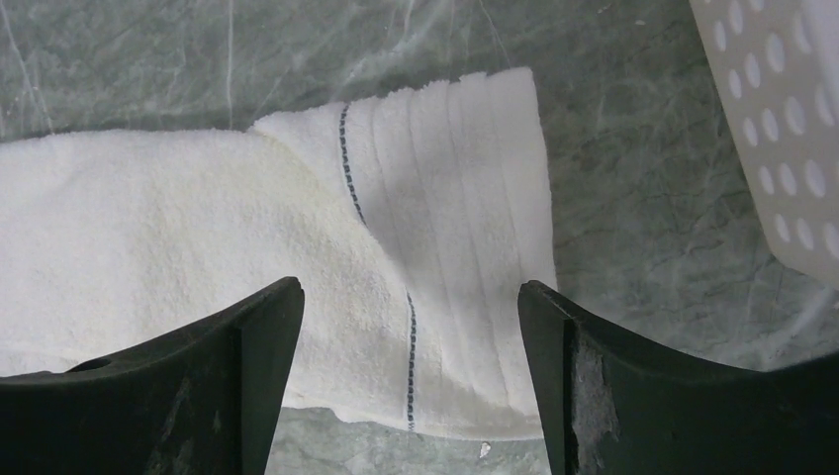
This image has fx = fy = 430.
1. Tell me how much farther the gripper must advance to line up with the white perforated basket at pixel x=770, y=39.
approx. 1.4 centimetres
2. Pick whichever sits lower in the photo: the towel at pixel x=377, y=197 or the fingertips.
the fingertips
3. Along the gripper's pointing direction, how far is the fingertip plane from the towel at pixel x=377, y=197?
approx. 4.0 centimetres
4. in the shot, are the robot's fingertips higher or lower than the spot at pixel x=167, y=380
higher
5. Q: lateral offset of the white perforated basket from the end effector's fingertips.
8.3 centimetres to the right
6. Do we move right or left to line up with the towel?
left
